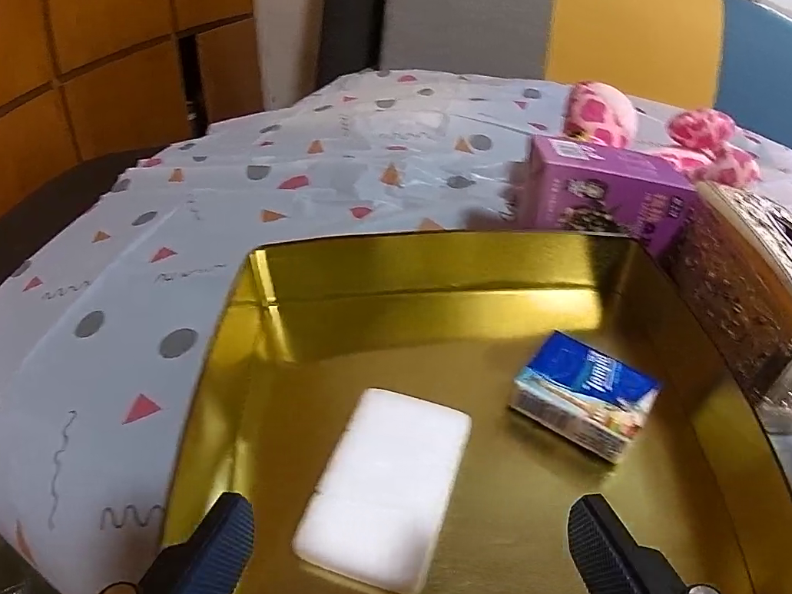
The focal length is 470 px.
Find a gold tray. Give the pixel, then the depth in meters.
x=751, y=416, 0.195 metres
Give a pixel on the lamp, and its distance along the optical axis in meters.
not in view
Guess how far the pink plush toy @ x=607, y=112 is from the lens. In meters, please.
0.348
